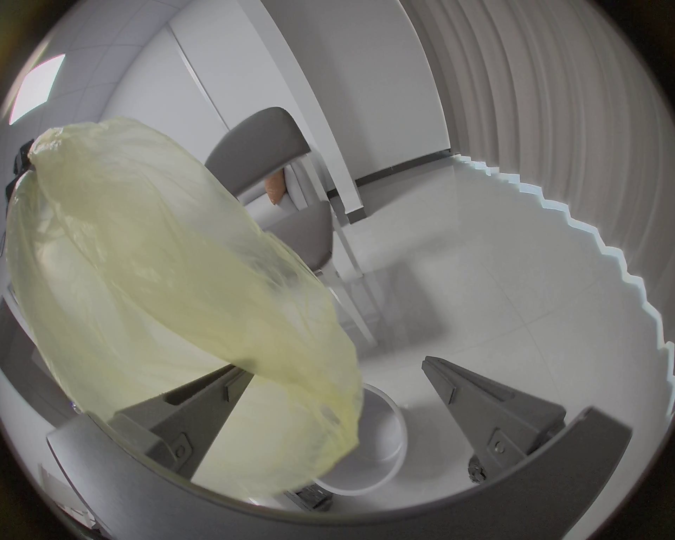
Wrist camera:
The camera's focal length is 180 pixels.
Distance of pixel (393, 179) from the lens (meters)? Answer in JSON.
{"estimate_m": 1.634}
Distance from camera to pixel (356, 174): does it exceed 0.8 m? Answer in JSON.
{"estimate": true}
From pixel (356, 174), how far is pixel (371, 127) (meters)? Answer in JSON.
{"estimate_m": 0.488}
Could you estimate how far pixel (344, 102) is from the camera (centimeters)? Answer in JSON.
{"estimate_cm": 128.6}
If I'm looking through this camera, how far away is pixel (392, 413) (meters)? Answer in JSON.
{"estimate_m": 0.279}
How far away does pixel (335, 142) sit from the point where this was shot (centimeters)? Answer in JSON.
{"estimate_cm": 97.3}
